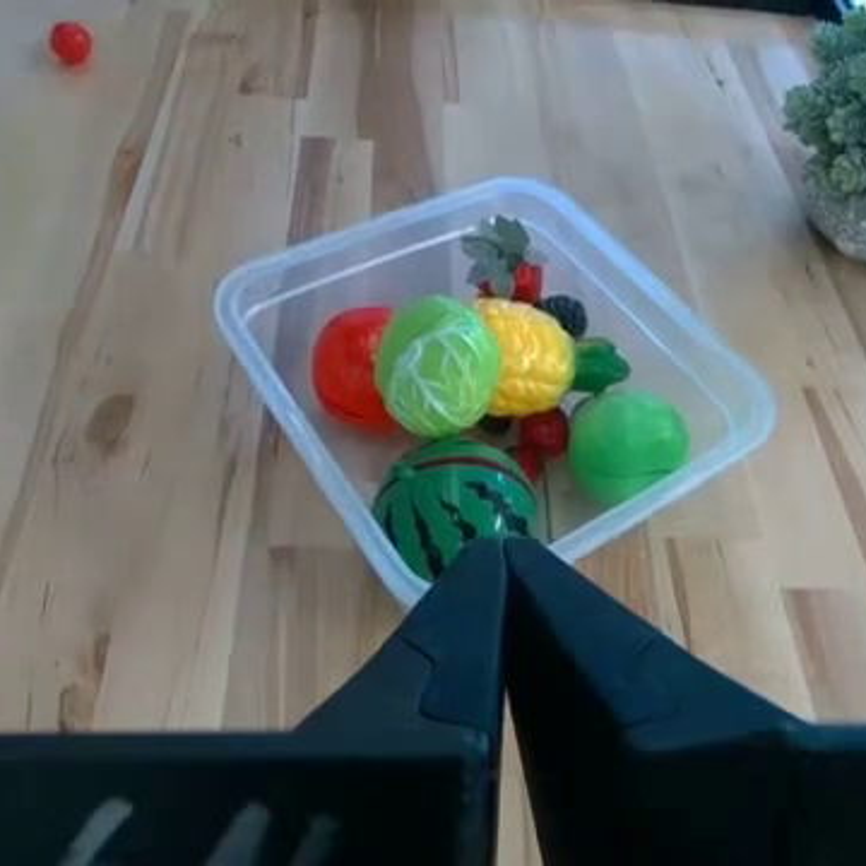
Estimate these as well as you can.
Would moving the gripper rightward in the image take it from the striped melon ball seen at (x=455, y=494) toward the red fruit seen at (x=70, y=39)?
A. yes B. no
B. no
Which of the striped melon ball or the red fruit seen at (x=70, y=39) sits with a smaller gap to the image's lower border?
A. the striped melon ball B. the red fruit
A. the striped melon ball
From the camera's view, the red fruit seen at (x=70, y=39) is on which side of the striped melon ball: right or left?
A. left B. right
A. left
